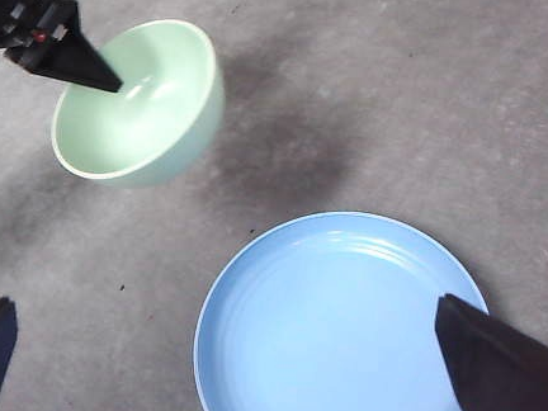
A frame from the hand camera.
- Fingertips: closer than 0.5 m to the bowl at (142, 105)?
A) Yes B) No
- A)
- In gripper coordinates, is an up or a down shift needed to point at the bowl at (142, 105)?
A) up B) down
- B)
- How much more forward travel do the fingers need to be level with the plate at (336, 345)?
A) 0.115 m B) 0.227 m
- B)
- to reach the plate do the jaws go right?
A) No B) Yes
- B)
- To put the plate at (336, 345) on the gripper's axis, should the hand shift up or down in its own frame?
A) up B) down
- B)
